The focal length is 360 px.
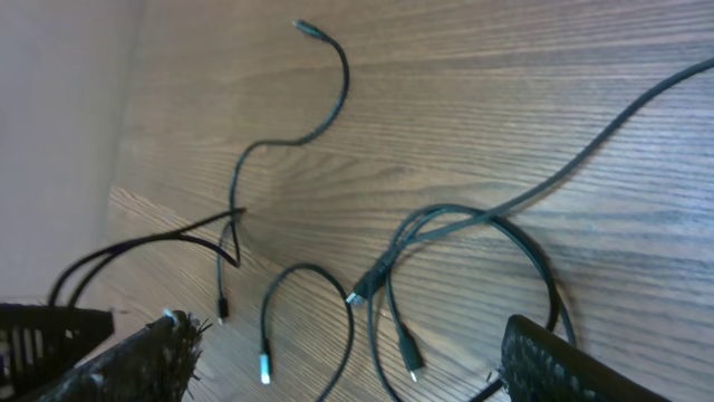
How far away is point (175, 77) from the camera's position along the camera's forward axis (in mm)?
588

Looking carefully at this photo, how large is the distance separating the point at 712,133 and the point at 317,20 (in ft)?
1.127

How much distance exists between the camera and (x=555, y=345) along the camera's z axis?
7.5cm

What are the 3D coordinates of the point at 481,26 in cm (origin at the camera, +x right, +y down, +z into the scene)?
(9.8, -13.2, 27.5)

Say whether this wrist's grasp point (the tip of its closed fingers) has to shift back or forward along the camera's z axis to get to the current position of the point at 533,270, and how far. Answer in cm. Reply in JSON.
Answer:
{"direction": "forward", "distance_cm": 14.1}

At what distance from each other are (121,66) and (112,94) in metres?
0.058

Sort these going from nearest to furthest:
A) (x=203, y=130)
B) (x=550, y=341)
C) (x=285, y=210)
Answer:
1. (x=550, y=341)
2. (x=285, y=210)
3. (x=203, y=130)

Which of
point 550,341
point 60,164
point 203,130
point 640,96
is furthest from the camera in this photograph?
point 60,164

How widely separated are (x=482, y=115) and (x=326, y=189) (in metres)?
0.160

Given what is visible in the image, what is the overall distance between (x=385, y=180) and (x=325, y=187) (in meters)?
0.070

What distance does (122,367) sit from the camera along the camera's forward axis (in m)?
0.066

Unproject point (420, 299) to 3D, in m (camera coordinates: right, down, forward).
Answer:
(0.052, 0.079, 0.283)

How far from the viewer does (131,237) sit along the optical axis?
0.630m

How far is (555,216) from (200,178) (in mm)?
441

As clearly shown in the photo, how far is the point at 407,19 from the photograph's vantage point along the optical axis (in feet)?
1.044

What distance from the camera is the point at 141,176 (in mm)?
631

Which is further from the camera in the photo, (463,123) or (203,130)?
(203,130)

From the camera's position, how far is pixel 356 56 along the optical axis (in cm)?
35.0

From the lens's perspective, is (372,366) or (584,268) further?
(372,366)

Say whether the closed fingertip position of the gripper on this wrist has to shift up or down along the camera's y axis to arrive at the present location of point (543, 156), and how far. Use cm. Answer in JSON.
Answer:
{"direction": "up", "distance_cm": 6.3}

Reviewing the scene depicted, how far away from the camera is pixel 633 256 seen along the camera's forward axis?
205 mm

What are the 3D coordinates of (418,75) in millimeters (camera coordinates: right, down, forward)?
(55, -104, 305)

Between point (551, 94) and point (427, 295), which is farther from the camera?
point (427, 295)

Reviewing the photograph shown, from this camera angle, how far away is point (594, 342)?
21.2 centimetres

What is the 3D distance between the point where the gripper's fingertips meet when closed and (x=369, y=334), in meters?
0.224

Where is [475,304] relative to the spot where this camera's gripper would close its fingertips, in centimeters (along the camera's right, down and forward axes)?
(8.7, 4.0, 16.2)

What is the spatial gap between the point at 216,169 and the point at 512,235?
0.380 meters
